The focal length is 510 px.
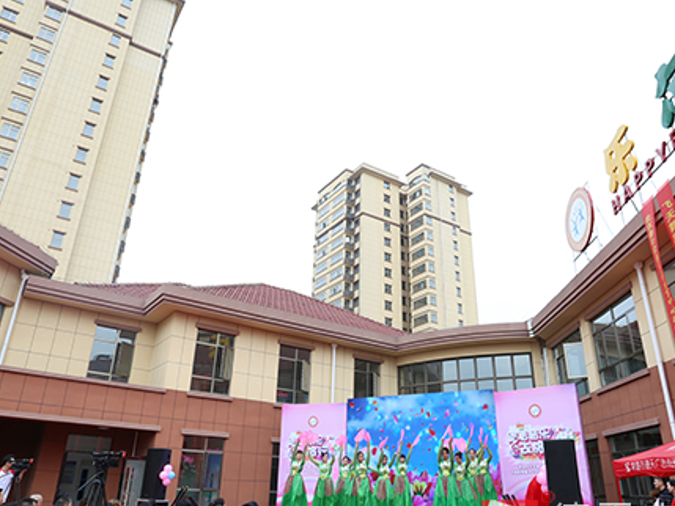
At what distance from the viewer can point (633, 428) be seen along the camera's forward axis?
12457mm

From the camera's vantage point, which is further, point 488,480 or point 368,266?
point 368,266

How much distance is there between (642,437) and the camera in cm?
1247

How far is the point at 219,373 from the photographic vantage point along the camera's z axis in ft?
52.6

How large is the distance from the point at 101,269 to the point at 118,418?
18.5m

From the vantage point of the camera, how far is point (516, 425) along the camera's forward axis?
14434 millimetres

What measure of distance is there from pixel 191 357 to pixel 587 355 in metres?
11.7

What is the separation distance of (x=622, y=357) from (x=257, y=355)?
33.9 feet

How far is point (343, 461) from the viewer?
1519cm

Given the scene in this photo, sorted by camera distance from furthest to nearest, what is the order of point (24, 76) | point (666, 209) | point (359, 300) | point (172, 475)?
point (359, 300)
point (24, 76)
point (172, 475)
point (666, 209)

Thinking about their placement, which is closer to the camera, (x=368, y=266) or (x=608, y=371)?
(x=608, y=371)

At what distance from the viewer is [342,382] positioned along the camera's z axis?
1820cm

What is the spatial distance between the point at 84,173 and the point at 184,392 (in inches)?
804

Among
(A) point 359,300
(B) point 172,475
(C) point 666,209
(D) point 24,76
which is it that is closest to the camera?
(C) point 666,209

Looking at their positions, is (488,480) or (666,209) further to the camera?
(488,480)

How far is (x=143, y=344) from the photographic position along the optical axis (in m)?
16.6

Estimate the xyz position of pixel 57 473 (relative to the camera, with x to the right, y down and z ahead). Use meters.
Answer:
(-8.06, 6.37, 14.05)

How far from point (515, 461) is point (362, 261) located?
38.6 metres

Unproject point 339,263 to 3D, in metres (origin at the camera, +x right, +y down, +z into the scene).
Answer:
(0.05, 1.12, 54.43)

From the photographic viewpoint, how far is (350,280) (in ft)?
174

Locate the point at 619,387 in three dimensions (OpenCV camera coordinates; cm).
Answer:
(702, 339, 1347)

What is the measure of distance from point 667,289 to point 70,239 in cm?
2818

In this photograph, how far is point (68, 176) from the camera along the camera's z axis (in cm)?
2928
